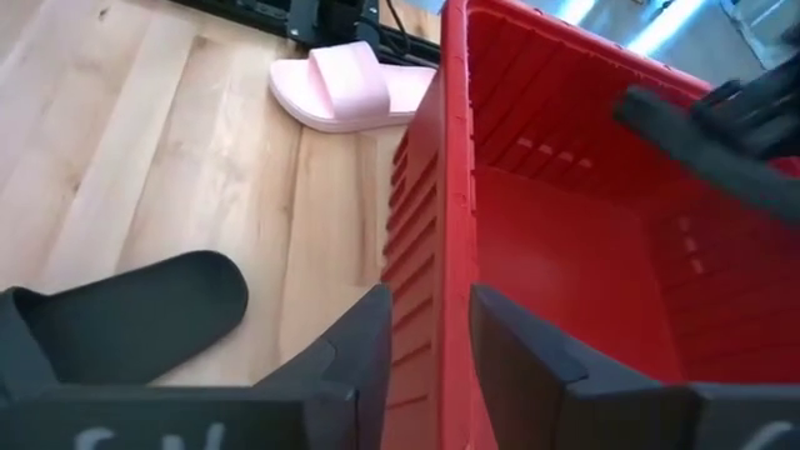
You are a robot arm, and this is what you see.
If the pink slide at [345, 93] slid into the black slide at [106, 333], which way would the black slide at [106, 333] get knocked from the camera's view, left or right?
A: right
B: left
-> B: left
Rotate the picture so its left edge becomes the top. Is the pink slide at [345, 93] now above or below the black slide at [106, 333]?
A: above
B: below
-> B: below
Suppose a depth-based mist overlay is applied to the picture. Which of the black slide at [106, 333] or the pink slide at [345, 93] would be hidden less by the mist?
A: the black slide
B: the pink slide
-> A: the black slide
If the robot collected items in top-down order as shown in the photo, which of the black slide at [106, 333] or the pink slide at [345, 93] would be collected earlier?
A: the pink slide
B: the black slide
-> A: the pink slide
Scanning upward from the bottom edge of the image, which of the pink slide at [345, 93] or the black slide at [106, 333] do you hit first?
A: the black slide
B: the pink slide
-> A: the black slide
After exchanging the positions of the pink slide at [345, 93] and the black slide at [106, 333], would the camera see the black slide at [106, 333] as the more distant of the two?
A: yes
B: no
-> A: yes
